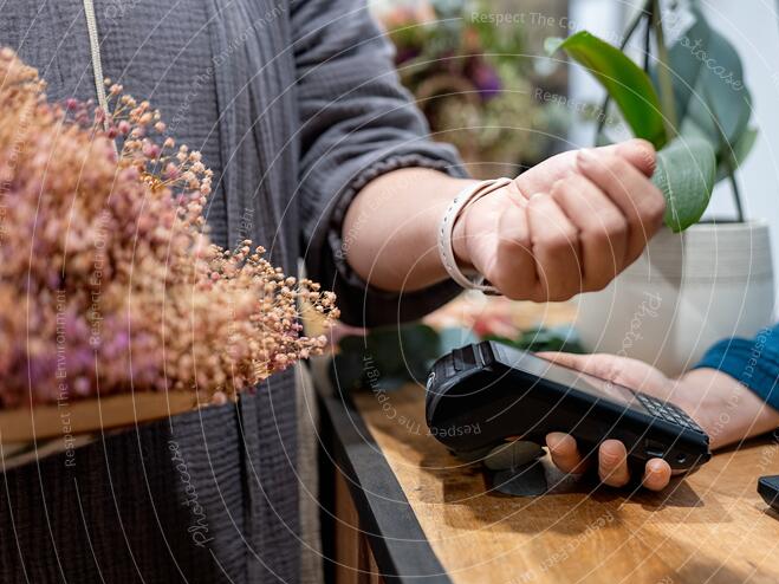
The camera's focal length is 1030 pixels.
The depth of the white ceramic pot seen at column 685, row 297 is 938 millimeters.
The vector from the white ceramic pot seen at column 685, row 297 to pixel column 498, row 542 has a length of 309 millimeters.
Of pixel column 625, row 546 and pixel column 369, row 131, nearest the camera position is pixel column 625, row 546.
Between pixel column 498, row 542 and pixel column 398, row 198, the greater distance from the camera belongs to pixel column 398, row 198.
